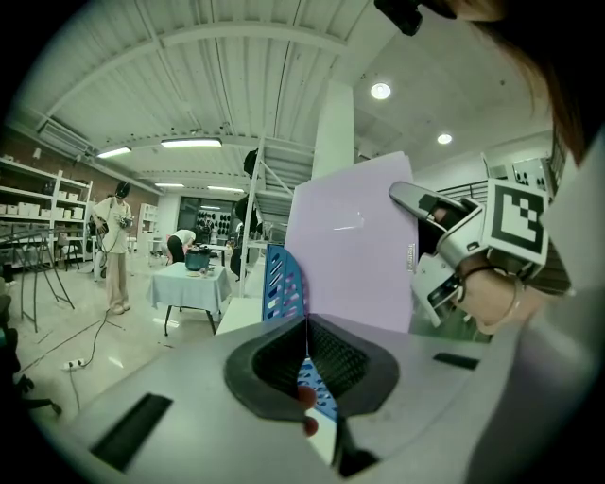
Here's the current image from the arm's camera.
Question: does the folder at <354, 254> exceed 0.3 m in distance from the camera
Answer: No.

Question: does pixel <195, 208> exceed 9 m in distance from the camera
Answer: No.

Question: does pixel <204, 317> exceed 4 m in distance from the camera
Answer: No.

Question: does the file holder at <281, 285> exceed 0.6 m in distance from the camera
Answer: No.

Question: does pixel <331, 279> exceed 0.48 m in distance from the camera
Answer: No.

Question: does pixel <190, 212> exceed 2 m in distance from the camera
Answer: Yes.

